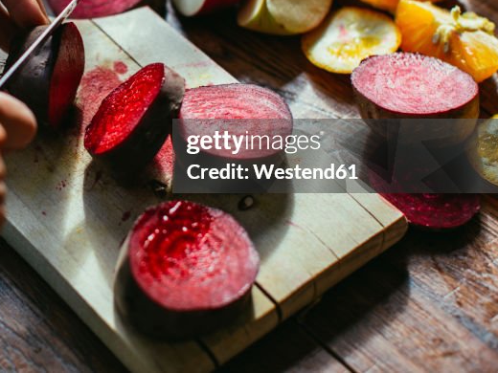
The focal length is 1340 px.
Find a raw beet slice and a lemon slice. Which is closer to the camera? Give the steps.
Raw beet slice: at (185, 270), depth ~ 63.8 cm
Lemon slice: at (350, 39), depth ~ 78.4 cm
Comparison: 63.8 < 78.4
Closer to the camera: raw beet slice
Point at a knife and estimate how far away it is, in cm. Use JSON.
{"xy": [48, 31], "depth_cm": 69.2}
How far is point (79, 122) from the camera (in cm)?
73.4
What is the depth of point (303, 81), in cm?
77.5
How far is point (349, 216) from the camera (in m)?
0.679
